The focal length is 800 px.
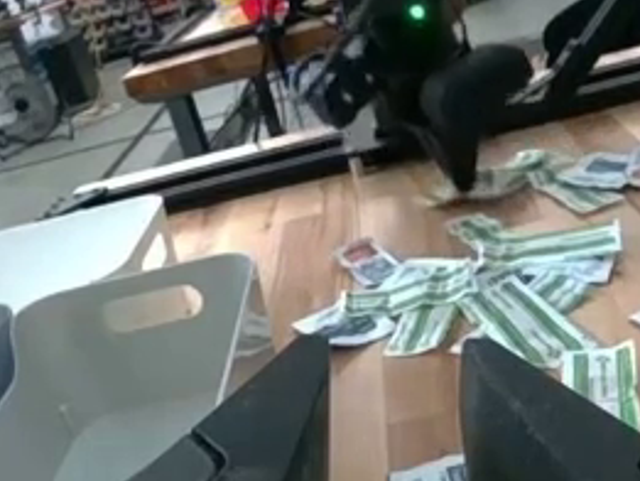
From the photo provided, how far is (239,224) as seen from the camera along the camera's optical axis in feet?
2.431

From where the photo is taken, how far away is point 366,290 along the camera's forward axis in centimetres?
54.0

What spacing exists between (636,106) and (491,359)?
0.706 metres

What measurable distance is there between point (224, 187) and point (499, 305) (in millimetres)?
406

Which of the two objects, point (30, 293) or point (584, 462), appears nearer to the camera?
point (584, 462)

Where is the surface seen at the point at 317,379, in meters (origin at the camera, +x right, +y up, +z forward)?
(0.000, -0.016, 0.091)

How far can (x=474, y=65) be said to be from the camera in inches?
19.30

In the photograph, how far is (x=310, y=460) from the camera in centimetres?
7.8

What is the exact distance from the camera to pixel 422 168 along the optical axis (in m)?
0.739

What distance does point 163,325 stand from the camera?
431 millimetres

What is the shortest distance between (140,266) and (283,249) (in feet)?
0.583

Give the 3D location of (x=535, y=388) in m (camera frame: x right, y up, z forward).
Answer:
(0.024, -0.017, 0.088)

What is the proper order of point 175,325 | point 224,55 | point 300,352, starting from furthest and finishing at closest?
point 224,55 → point 175,325 → point 300,352

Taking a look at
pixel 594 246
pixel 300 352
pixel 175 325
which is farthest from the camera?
pixel 594 246

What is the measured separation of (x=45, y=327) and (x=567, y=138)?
479 mm

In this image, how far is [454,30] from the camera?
1.723 ft

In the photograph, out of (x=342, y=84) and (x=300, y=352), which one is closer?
(x=300, y=352)

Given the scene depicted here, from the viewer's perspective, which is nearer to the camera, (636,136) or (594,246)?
(594,246)

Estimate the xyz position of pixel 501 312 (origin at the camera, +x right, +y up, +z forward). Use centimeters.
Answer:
(10.7, -4.3, 46.5)

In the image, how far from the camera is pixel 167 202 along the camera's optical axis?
0.813m

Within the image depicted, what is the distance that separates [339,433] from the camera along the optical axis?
0.406 m

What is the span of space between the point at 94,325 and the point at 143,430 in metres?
0.065

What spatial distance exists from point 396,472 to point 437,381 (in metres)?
0.072
